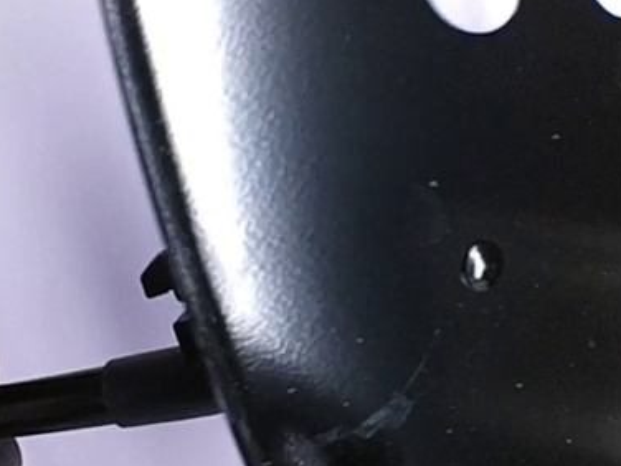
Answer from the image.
The surface at (327, 329) from the surface at (136, 86), distance?
a. 28mm b. 45mm
b
How far off is the surface at (288, 309) from whoever took this picture?
a. 49mm b. 81mm
b
In this picture, how far from the camera is the surface at (298, 451)?
a. 18mm b. 177mm c. 82mm d. 38mm
c
Give the depth of the surface at (423, 265) relative to the camera.
a. 49mm b. 26mm c. 14mm d. 90mm
d
Between the surface at (564, 57) and the surface at (136, 86), which is at greater depth?
a. the surface at (564, 57) b. the surface at (136, 86)
a
The surface at (298, 451) is how far from the surface at (288, 309)?
a. 22mm b. 7mm c. 4mm d. 12mm
a
